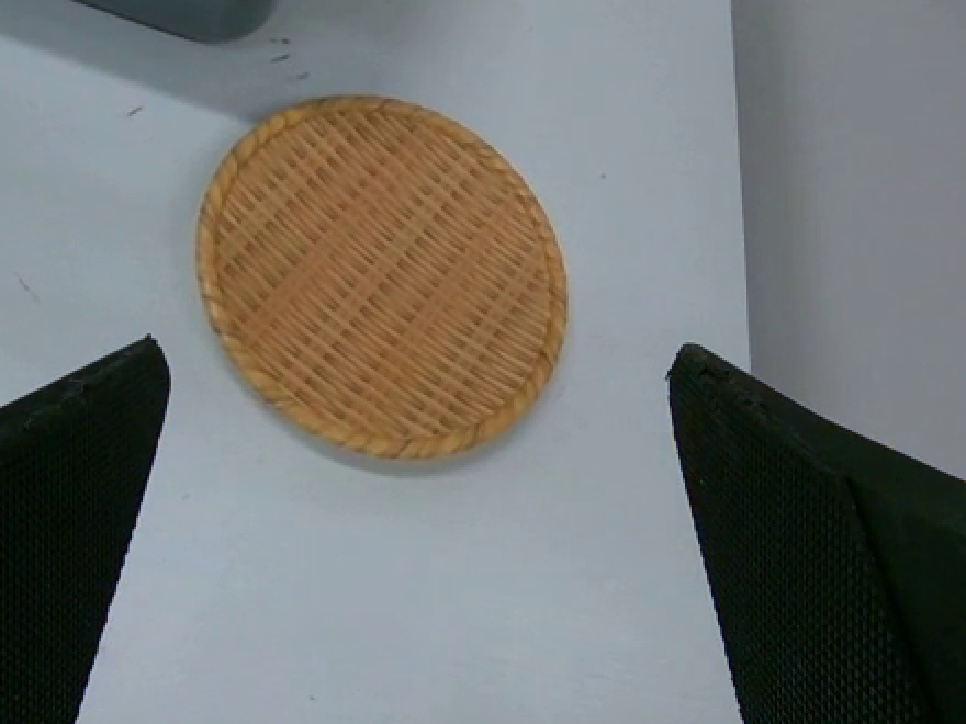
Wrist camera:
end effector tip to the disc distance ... 24.8 cm
